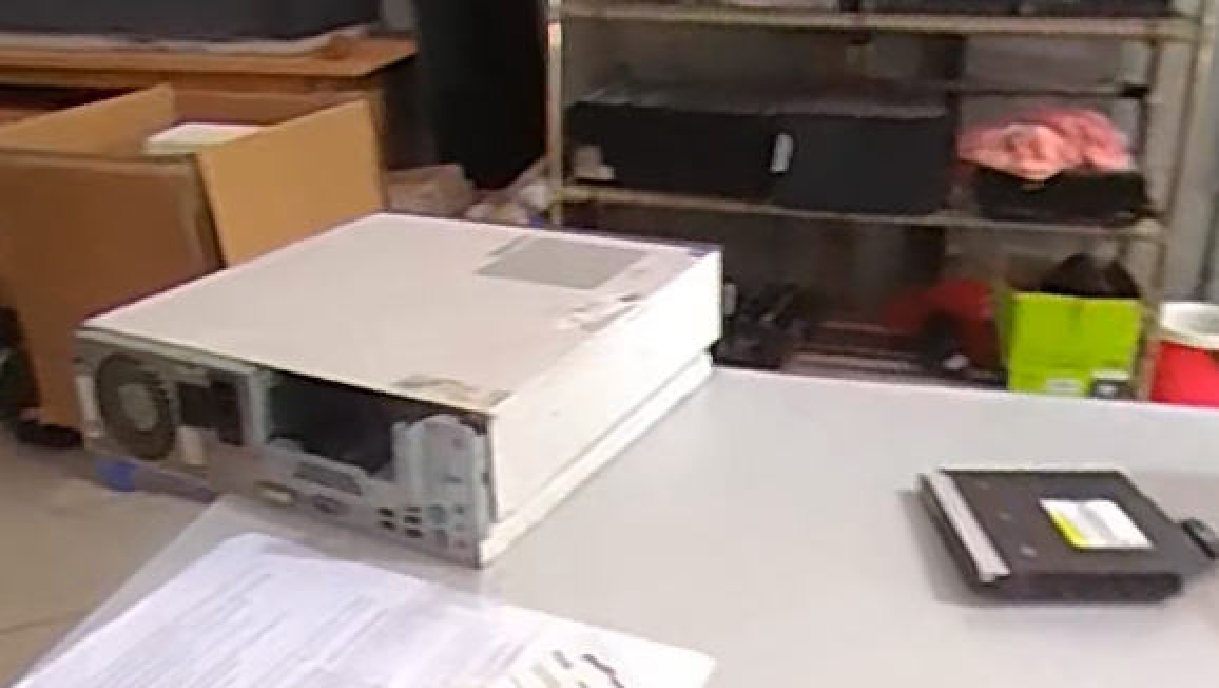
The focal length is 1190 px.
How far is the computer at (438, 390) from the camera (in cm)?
86.5
